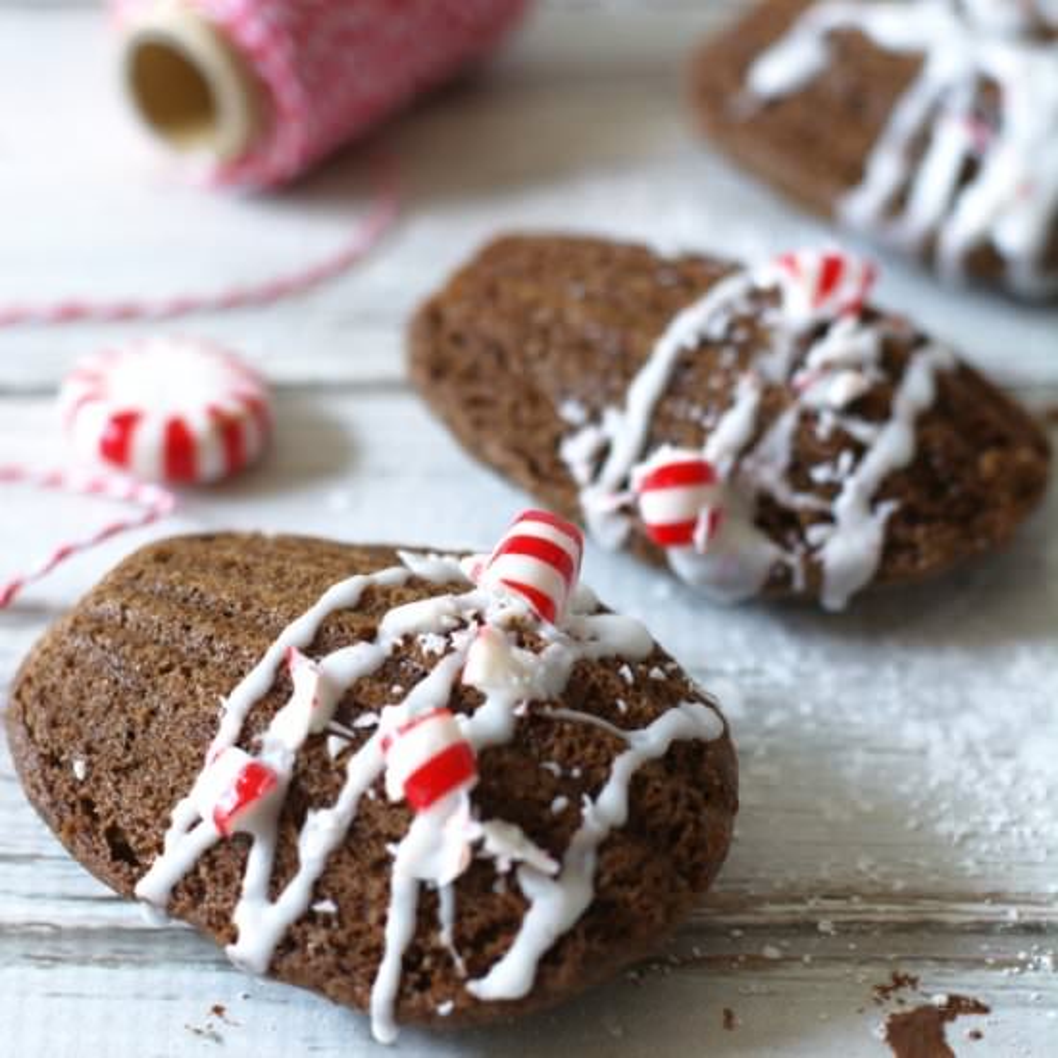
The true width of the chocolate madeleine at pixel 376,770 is 4.2 cm.
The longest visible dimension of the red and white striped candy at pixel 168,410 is 2.5 cm.
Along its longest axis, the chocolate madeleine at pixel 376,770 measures 6.8 cm.
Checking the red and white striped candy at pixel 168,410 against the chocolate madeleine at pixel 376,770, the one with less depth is the chocolate madeleine.
